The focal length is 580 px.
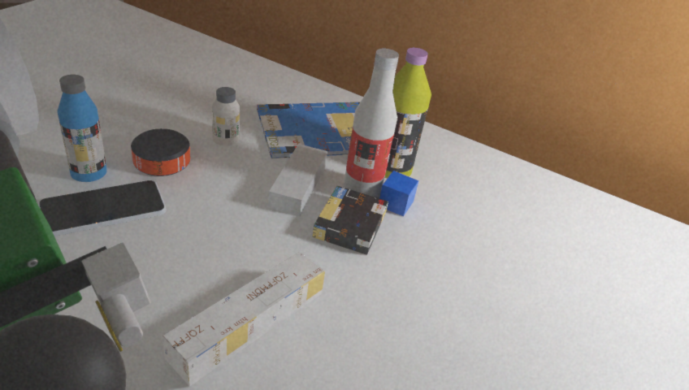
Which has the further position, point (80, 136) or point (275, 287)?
point (80, 136)

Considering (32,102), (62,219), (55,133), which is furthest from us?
(55,133)

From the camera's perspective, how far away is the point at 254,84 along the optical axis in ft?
3.668

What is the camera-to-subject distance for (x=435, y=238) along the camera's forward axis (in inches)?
32.71

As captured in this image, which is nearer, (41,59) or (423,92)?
(423,92)

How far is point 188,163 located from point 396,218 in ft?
1.084

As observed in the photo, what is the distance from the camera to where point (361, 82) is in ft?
4.160

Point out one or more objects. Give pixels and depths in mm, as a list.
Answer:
- bottle (409,112): 852 mm
- book (307,127): 1003 mm
- can (160,152): 849 mm

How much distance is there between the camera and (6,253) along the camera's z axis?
11.11 inches

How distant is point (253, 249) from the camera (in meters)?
0.766

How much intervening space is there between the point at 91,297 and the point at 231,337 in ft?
0.618

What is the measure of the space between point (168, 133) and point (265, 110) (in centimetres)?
19.8

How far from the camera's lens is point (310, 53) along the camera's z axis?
129.7 centimetres

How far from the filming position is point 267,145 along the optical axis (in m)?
0.958

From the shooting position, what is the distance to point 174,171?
2.828 ft

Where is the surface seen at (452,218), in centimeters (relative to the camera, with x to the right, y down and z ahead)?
(16.3, 3.6, 87.1)

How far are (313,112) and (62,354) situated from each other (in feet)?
2.708

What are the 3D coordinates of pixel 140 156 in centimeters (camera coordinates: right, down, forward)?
(-29.7, -5.6, 84.0)
